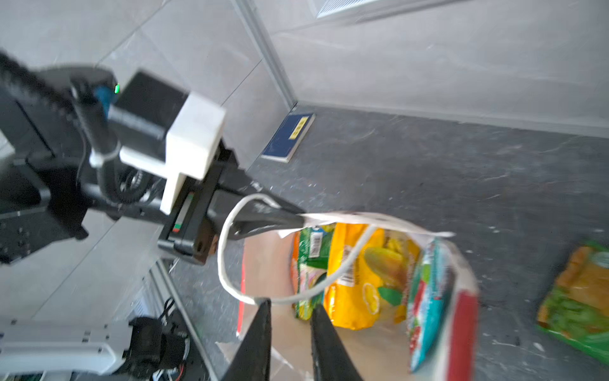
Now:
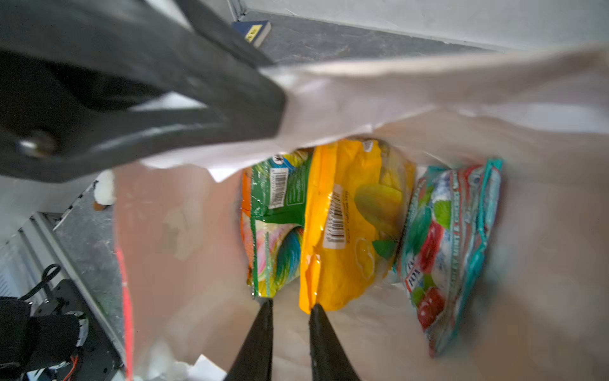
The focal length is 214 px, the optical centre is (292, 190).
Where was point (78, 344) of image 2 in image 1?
[184, 357]
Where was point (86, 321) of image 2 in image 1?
[188, 341]
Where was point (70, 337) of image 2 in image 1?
[180, 351]
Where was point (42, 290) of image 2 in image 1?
[163, 315]
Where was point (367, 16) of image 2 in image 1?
[391, 103]
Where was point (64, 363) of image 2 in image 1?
[175, 370]
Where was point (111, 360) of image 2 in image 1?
[203, 373]
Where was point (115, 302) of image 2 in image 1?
[205, 329]
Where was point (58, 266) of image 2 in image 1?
[173, 298]
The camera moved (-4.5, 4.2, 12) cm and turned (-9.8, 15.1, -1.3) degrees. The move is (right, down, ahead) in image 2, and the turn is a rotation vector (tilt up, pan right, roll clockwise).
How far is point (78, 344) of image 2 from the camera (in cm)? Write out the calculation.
In image 1: (184, 357)
Lens distortion: small, but non-square pixels can throw off triangulation
Depth ≈ 31.6 cm
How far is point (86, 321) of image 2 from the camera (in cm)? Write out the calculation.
In image 1: (188, 341)
Lens distortion: small, but non-square pixels can throw off triangulation
Depth ≈ 33.3 cm
